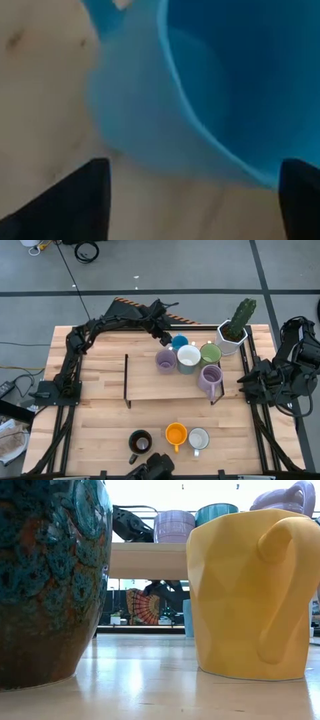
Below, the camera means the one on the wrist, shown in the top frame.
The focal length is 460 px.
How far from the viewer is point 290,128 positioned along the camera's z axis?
0.550ft

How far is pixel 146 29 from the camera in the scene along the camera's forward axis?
0.12 metres

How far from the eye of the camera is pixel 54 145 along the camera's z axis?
0.626 feet

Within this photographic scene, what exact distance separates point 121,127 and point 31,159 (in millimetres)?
44

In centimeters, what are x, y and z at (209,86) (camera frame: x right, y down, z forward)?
(2.3, -1.6, 21.4)

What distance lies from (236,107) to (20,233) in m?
0.15

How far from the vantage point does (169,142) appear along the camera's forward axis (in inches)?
5.23

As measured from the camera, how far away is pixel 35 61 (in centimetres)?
19.2

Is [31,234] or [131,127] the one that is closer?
[31,234]

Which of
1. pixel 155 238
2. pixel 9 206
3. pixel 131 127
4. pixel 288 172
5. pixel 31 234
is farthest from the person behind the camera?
pixel 155 238

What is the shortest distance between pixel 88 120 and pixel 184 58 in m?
0.05

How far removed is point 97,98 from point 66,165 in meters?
0.03

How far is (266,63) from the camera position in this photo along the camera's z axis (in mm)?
189

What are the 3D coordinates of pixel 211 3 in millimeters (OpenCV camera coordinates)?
(20, -47, 182)

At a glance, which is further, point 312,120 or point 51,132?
point 51,132

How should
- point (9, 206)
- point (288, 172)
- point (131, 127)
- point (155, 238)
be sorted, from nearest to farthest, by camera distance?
point (288, 172) < point (131, 127) < point (9, 206) < point (155, 238)

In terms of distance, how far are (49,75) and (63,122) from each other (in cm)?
2.1

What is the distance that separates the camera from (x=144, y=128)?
145mm

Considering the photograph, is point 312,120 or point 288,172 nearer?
point 288,172

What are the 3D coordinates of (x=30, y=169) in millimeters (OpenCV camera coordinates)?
(-52, 20, 186)

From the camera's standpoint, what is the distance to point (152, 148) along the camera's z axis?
0.15 meters

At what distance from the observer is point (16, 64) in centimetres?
18.8

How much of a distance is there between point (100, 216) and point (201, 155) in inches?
1.42
